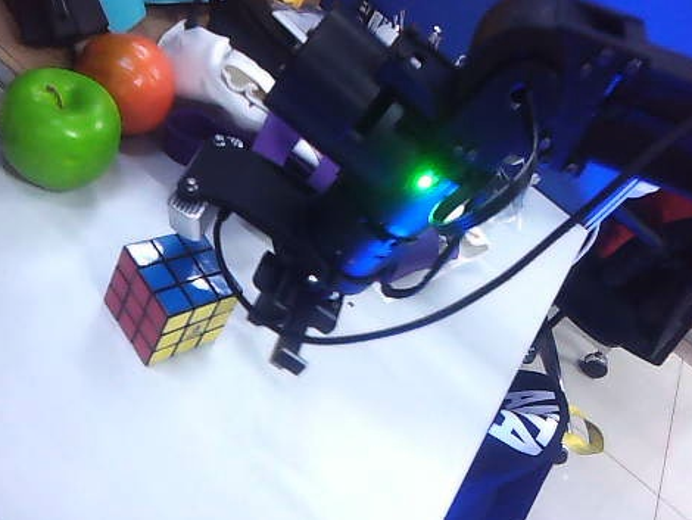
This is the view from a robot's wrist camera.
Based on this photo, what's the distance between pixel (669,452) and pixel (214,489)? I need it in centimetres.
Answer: 174.7 centimetres
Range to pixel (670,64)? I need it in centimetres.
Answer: 27.3 centimetres
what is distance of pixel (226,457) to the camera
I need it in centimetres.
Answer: 40.9 centimetres
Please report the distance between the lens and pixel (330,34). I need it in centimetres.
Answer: 30.5 centimetres
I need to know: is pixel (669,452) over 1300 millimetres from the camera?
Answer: yes
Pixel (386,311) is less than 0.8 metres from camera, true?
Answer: yes
